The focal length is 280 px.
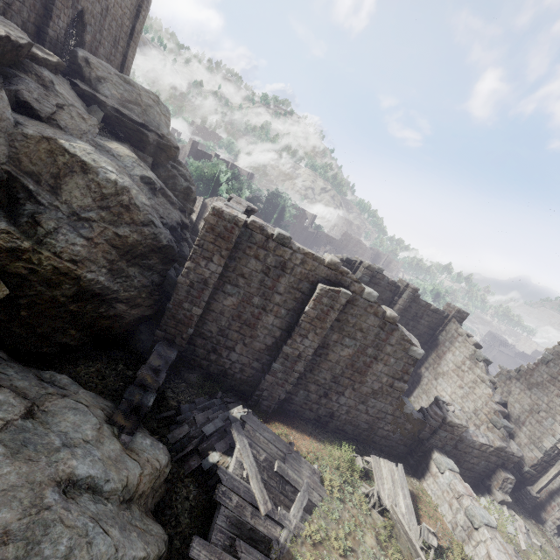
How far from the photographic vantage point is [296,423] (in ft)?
43.8

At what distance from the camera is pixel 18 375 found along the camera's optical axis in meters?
7.54

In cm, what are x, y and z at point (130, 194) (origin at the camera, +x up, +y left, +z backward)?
(303, 530, -995)

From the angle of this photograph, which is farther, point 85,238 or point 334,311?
point 334,311

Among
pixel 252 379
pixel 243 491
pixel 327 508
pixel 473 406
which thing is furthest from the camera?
pixel 473 406

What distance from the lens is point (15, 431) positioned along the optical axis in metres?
5.97

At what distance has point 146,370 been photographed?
9.77 metres

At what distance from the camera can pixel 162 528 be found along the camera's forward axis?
653 cm

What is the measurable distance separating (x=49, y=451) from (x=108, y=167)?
839 centimetres

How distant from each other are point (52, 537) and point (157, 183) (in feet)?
45.3

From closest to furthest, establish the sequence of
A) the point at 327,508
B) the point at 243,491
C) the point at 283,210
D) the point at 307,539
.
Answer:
the point at 243,491 → the point at 307,539 → the point at 327,508 → the point at 283,210

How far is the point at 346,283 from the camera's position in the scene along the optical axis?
11570mm

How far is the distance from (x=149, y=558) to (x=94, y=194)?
32.1ft

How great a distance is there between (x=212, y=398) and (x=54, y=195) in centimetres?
925

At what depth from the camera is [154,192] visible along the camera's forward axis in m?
13.8

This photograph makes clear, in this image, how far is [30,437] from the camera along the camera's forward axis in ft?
19.8

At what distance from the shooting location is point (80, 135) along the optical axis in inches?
408

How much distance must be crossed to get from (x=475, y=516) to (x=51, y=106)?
2252 centimetres

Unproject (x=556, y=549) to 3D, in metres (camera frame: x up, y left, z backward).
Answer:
(-14.89, -15.28, -15.45)

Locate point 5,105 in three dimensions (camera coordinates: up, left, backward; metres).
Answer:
(5.07, 7.96, -8.12)

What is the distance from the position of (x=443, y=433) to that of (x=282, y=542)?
10187 millimetres

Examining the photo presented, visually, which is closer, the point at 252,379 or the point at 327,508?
the point at 327,508

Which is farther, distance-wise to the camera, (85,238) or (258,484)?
(85,238)
